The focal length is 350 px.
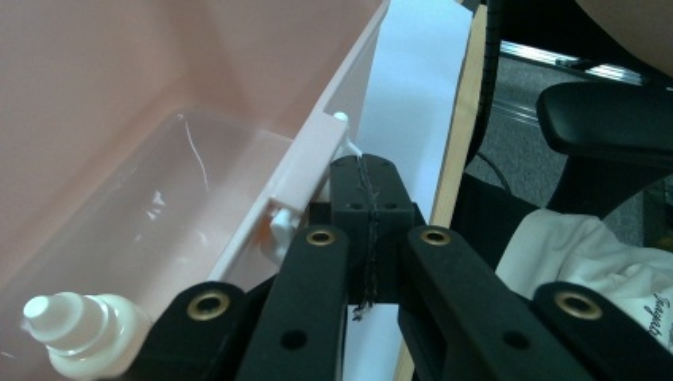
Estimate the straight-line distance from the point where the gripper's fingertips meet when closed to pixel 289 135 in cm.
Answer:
16.3

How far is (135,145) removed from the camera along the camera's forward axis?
9.56 inches

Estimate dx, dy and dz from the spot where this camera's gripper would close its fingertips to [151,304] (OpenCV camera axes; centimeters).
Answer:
(-10.7, 6.7, 8.1)

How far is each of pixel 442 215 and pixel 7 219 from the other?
25.6cm

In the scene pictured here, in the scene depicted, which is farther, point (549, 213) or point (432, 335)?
point (549, 213)

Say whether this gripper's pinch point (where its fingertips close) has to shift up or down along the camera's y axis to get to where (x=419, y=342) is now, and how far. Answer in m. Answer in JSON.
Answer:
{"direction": "down", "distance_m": 0.037}

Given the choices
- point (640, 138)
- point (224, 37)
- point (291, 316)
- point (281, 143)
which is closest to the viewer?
point (291, 316)

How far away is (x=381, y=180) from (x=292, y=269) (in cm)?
4.3

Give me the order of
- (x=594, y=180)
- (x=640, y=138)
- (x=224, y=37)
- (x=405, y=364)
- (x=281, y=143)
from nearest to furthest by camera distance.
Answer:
(x=405, y=364) → (x=224, y=37) → (x=281, y=143) → (x=640, y=138) → (x=594, y=180)

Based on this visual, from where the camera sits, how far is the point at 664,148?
1.025 feet

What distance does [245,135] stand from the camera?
261 millimetres

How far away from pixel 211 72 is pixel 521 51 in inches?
54.67

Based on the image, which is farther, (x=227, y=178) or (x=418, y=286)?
(x=227, y=178)

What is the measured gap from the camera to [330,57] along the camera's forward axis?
0.210 metres

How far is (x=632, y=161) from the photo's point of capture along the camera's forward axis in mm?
326

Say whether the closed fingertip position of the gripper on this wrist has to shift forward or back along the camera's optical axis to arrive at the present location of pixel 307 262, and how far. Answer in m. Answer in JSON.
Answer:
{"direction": "back", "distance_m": 0.040}

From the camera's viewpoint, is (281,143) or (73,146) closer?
(73,146)

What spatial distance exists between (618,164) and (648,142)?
4.4cm

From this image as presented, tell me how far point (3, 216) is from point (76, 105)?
70mm

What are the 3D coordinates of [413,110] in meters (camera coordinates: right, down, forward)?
(0.066, -0.069, 0.294)

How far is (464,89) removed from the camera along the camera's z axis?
0.320 metres

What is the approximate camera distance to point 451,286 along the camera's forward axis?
62 millimetres

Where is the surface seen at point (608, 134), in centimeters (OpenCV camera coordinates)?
(25.6, -5.3, 32.2)

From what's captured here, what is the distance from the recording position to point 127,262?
201mm

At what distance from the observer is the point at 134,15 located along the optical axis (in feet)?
0.698

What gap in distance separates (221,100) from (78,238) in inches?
5.15

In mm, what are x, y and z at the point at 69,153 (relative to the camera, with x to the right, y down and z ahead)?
(-158, -22, 202)
